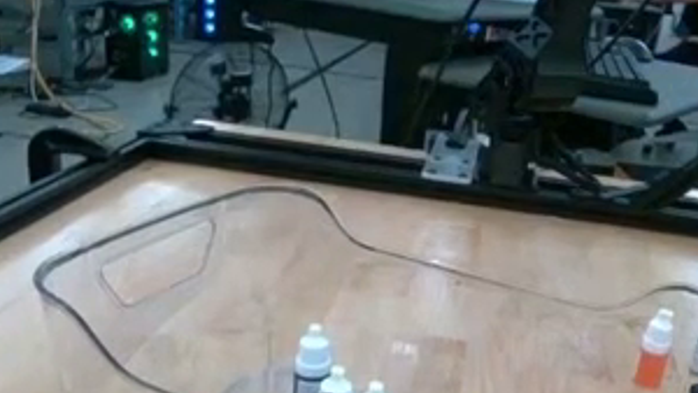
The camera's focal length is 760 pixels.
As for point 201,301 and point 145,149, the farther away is point 145,149.
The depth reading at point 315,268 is 57.6 cm.
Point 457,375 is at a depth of 44.5 cm.
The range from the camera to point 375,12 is 115.3 cm.
